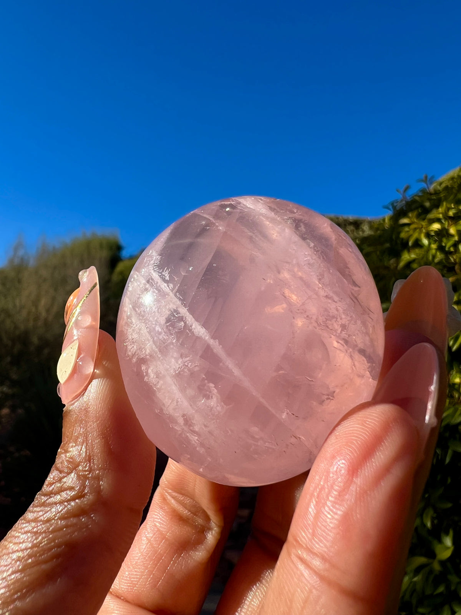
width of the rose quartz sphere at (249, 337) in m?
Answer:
0.055
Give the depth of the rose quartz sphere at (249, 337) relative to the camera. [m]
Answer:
0.110
